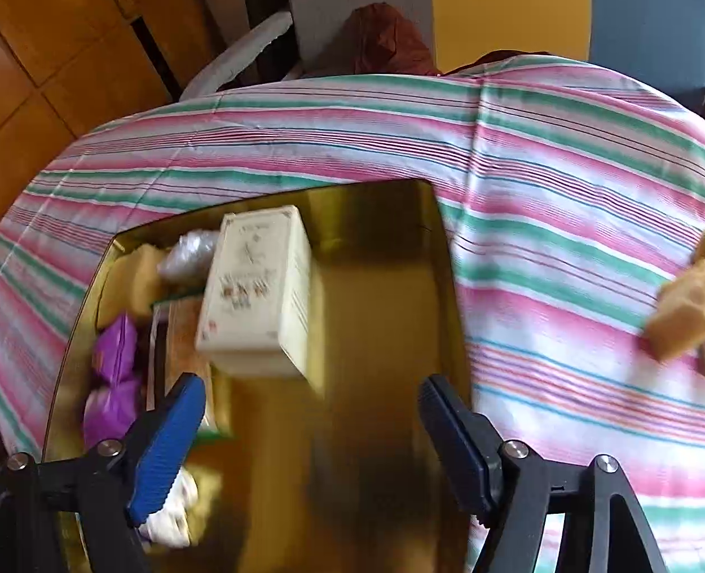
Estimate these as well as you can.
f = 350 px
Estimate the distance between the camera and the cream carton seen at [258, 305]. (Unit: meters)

0.179 m

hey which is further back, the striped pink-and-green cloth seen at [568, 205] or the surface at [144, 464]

the striped pink-and-green cloth seen at [568, 205]

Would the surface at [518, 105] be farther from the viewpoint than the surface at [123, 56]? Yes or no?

no

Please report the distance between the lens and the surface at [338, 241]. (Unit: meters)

0.260 m

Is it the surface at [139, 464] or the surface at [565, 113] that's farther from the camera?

the surface at [565, 113]

